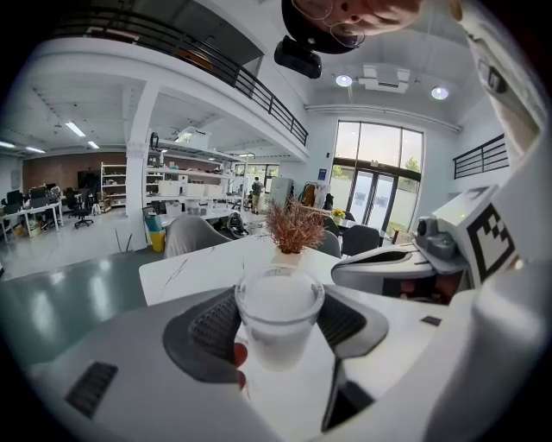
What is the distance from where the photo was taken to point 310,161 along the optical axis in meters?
4.496

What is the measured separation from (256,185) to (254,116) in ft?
9.400

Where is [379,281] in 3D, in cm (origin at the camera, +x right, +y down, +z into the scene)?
(9.4, 5.6, 9.3)

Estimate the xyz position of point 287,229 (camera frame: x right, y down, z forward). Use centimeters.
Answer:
(3.8, 2.9, 40.1)

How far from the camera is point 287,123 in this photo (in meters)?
3.369

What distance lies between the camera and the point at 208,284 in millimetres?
335

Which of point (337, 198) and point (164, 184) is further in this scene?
point (337, 198)

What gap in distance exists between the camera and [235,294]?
3.48 inches

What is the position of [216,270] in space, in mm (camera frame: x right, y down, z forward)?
(-200, 174, 407)

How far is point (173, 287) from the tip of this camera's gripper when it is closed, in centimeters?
36.4

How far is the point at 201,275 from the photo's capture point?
1.188ft

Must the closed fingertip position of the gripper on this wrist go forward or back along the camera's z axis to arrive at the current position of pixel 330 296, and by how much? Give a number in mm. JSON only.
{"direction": "back", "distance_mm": 28}

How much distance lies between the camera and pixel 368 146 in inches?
138.49

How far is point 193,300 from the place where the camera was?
68 millimetres

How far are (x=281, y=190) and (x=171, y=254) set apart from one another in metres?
4.434

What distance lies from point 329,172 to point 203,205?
13.425 feet

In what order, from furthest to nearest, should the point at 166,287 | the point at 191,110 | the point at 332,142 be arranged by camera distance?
the point at 332,142, the point at 191,110, the point at 166,287

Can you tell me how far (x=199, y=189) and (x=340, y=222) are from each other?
7.693 feet

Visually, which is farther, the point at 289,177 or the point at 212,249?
the point at 289,177

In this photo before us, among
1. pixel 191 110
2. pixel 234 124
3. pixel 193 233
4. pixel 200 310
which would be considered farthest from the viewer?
pixel 234 124

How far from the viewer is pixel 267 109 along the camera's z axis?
271.7 cm

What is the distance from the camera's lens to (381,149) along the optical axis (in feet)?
10.833

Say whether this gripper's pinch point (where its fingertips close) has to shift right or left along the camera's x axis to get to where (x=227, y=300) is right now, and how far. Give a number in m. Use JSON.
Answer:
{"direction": "left", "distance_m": 0.043}

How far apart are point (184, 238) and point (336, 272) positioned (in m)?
0.881

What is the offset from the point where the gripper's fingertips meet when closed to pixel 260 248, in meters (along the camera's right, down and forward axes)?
(-0.085, 0.088, 0.530)

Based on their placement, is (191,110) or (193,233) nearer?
(193,233)

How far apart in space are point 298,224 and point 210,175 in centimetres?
241.9
